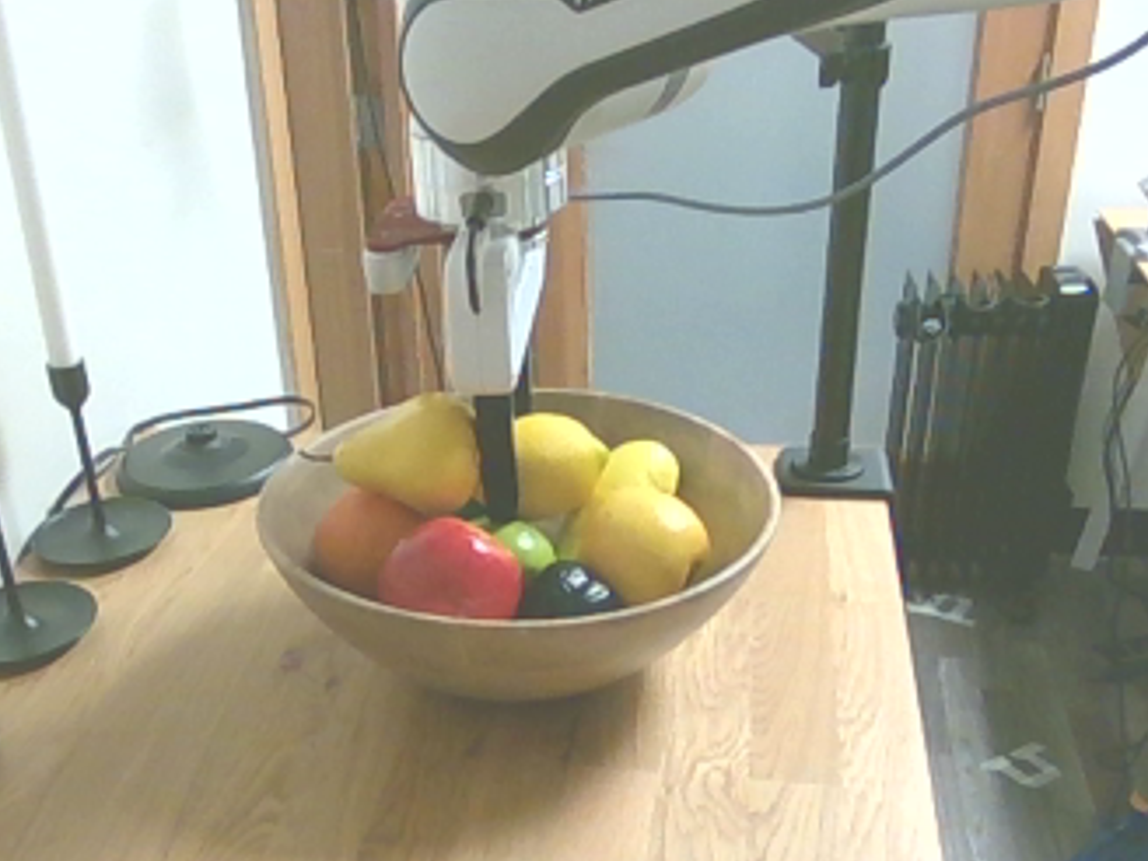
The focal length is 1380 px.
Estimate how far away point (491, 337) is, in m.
0.726
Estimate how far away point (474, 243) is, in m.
0.709
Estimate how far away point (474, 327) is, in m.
0.725
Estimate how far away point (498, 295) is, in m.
0.718
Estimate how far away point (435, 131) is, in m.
0.631
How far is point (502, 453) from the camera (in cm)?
80.7
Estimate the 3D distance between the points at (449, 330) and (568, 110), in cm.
15.9
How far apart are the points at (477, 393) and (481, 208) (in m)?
0.105
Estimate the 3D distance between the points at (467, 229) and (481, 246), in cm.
1.9
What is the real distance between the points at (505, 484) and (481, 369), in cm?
10.5
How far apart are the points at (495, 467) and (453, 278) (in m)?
0.134
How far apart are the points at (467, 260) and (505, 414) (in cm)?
11.3
